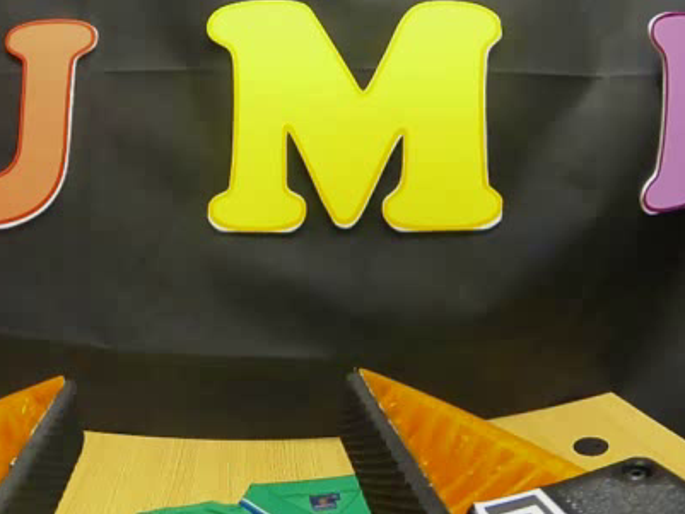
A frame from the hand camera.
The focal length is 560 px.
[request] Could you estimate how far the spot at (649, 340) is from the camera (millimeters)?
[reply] 726 millimeters
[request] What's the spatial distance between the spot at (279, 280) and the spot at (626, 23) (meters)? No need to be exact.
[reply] 0.61 meters
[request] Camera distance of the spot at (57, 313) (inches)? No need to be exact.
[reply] 22 inches
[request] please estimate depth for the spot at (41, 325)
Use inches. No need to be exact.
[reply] 22 inches
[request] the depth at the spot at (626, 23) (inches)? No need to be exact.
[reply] 25 inches
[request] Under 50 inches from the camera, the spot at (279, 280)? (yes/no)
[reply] yes
